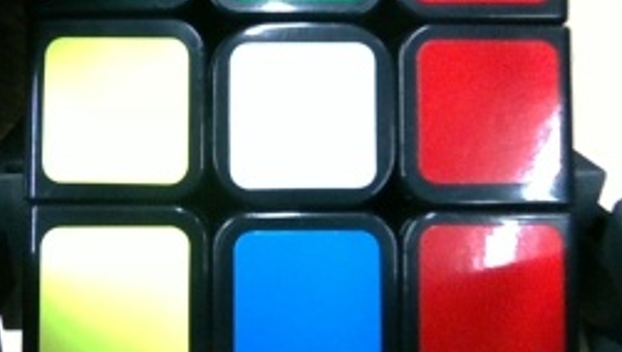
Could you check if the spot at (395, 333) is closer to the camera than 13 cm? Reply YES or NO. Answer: YES
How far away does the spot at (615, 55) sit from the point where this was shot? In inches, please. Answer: Roughly 7.6 in.
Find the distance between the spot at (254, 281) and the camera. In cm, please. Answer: Estimated at 6.9 cm.
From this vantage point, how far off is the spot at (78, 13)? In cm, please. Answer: Approximately 6.5 cm.
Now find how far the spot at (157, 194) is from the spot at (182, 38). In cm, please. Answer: approx 2.0 cm
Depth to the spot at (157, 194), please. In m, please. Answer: Looks like 0.067 m.
